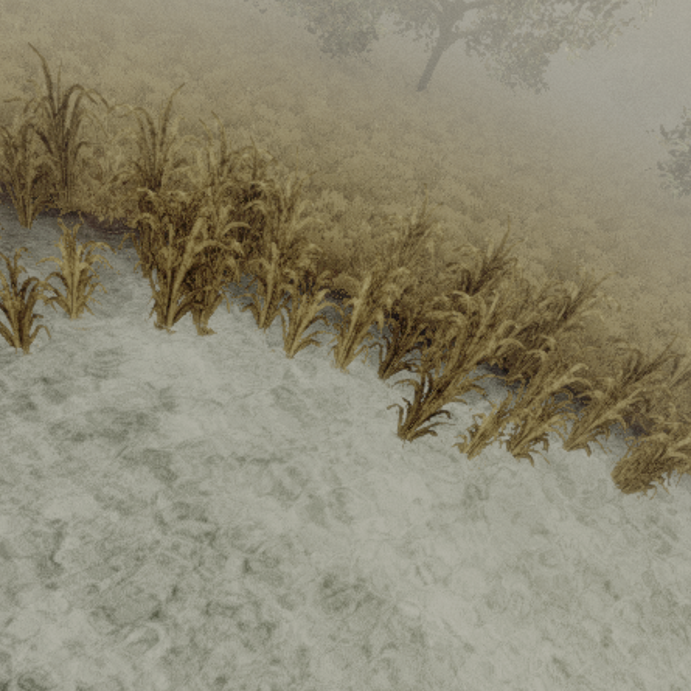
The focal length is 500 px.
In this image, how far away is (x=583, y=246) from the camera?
12774 millimetres

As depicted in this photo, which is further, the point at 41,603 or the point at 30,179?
the point at 30,179

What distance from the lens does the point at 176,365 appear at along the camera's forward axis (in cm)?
570

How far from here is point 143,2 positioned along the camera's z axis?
59.9 ft

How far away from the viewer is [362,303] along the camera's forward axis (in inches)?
229

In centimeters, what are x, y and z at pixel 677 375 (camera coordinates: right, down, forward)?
(496, 46, 760)

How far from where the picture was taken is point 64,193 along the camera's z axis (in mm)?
6951

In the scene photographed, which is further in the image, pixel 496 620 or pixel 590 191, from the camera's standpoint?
pixel 590 191

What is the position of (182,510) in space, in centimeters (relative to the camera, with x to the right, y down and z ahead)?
(-150, 151, 443)

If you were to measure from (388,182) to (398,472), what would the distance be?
832cm

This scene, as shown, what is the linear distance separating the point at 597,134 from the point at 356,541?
3320cm

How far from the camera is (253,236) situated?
6.66 m

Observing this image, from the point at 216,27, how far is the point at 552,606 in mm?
19768

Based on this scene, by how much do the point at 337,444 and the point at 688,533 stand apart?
15.5 ft

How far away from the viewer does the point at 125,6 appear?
15866 mm

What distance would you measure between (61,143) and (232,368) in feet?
12.6

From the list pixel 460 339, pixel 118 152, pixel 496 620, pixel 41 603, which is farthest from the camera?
pixel 118 152

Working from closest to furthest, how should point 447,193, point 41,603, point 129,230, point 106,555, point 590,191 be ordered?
1. point 41,603
2. point 106,555
3. point 129,230
4. point 447,193
5. point 590,191

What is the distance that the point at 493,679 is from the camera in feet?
14.0

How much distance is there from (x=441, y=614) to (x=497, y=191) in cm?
1181

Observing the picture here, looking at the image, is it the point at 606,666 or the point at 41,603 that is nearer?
the point at 41,603

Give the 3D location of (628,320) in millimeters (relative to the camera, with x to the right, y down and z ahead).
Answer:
(5273, -440, 9534)

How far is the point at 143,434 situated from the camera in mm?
4879
